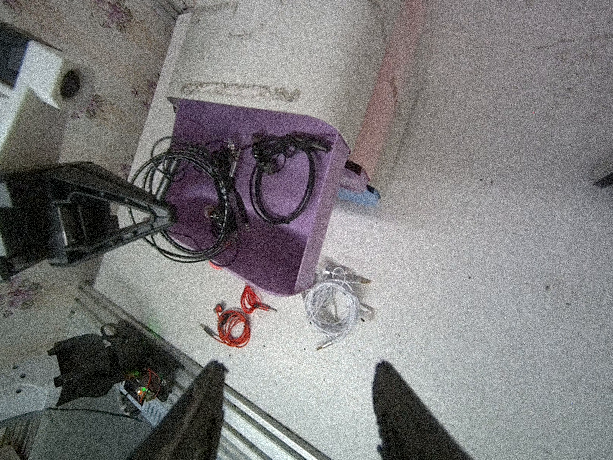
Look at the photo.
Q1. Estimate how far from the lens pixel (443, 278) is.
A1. I'd estimate 12.9 inches.

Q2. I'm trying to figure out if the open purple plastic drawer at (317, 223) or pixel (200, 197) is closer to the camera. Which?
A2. The open purple plastic drawer at (317, 223) is in front.

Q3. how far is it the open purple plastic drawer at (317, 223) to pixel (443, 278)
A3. That's roughly 8.3 inches.

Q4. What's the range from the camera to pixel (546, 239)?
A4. Pixel (546, 239) sits about 11.7 inches away.

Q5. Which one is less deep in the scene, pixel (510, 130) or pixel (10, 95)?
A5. Looks like pixel (10, 95).

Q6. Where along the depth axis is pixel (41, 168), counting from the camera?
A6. That's 6.3 inches.

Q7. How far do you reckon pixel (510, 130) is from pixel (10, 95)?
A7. I'd say 18.6 inches.

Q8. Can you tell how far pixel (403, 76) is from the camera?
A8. 11.2 inches.

